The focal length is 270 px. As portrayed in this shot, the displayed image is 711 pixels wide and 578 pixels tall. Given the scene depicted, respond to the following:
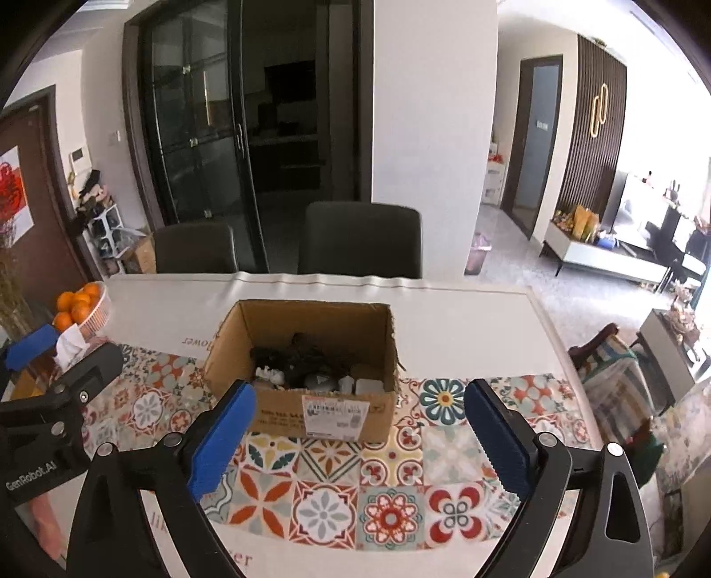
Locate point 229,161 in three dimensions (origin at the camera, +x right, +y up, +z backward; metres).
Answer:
(-0.787, 0.881, -1.362)

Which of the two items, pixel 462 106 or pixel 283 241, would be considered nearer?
pixel 462 106

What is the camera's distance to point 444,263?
64.37 inches

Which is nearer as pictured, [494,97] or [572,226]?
[494,97]

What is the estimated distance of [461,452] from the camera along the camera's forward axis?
1.183 feet

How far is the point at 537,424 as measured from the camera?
0.378 meters

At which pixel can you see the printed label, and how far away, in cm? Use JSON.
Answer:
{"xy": [336, 411], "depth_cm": 30.2}

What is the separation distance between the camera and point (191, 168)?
4.500 feet

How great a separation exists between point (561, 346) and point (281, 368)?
602mm

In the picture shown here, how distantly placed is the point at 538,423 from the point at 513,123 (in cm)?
360.7

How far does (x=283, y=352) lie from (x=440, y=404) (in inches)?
11.13

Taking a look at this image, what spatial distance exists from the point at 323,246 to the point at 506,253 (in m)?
2.124

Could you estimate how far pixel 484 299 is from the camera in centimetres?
63.4

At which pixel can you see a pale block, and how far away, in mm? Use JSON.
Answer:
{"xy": [370, 385], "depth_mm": 416}

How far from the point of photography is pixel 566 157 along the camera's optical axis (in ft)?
5.401

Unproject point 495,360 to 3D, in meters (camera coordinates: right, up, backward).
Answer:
(0.272, -0.108, -0.493)

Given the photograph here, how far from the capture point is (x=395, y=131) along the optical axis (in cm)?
113.1

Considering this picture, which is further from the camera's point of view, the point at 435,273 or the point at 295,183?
the point at 295,183

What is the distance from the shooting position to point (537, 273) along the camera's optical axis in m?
2.059
